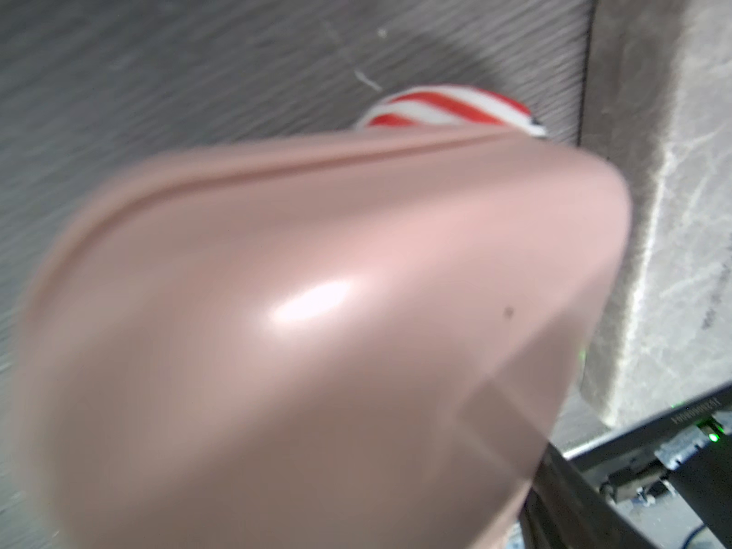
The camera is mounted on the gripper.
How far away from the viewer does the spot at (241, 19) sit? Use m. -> about 0.074 m
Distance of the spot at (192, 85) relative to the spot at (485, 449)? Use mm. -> about 109 mm
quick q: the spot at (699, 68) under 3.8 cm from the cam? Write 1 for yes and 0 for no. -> 0
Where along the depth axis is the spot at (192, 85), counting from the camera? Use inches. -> about 3.1 in
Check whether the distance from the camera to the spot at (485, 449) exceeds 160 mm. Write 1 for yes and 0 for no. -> 0
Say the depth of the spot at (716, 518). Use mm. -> about 195 mm
